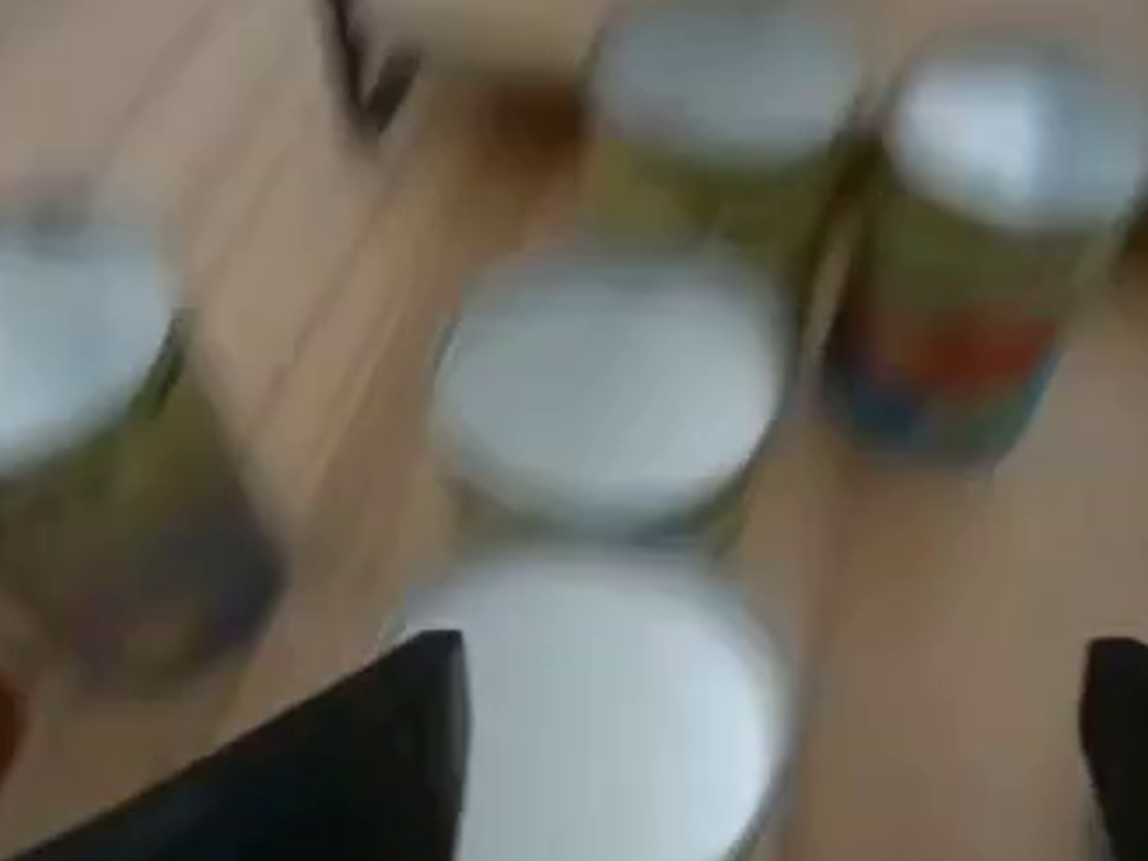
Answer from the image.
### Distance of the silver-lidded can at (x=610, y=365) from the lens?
Approximately 21.3cm

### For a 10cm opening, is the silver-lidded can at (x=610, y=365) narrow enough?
Yes

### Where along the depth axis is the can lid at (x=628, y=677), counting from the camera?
Approximately 17.6cm

